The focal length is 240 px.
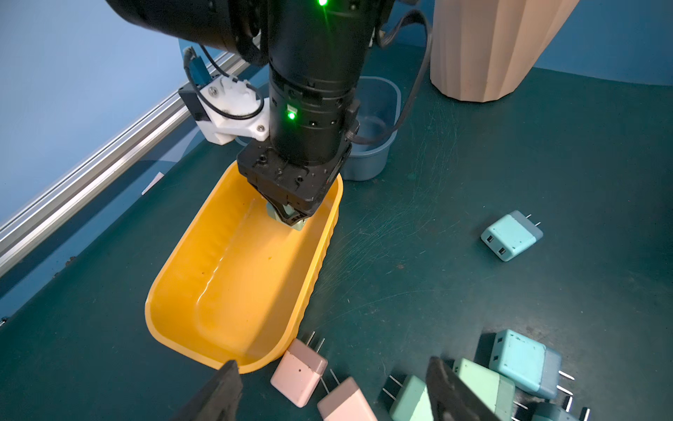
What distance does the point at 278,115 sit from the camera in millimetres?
158

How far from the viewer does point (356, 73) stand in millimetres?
139

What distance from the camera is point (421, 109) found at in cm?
40.5

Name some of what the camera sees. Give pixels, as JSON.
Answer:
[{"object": "blue bin", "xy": [373, 149]}]

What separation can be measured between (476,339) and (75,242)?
55.5cm

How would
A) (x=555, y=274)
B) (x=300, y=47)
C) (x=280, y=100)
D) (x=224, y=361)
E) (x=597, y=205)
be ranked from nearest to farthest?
1. (x=300, y=47)
2. (x=280, y=100)
3. (x=224, y=361)
4. (x=555, y=274)
5. (x=597, y=205)

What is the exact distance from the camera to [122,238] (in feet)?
1.154

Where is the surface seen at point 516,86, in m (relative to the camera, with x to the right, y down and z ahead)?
(0.298, -0.207, 0.383)

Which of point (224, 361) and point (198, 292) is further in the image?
point (198, 292)

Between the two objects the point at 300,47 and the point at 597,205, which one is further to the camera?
the point at 597,205

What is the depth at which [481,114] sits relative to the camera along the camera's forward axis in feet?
1.261

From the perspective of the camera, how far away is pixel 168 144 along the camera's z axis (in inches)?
16.27

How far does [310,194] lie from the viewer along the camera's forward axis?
170mm

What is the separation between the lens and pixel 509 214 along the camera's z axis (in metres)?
0.270

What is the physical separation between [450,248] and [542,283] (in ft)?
0.324

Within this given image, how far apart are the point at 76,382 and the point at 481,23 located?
25.19 inches

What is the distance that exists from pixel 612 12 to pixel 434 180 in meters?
0.349

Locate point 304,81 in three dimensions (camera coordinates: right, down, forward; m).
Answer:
(-0.016, -0.075, 0.133)
